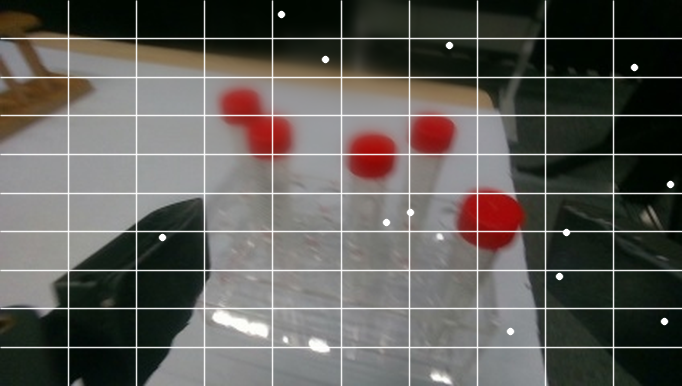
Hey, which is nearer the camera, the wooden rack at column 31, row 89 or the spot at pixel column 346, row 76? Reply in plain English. The wooden rack at column 31, row 89, it seems.
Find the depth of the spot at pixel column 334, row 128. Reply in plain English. 15.3 in.
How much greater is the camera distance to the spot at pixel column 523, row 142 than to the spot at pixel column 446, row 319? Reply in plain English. Around 51.1 in, I think.
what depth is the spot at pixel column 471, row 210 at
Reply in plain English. Depth: 4.6 in.
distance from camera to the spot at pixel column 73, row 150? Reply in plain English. Roughly 13.7 in.
